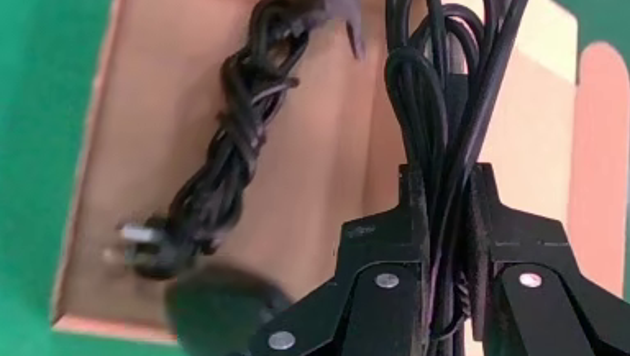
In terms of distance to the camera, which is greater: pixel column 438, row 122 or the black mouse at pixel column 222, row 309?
the black mouse at pixel column 222, row 309
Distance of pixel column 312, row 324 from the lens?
roughly 10.5 centimetres
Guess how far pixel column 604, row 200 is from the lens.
roughly 53.2 centimetres
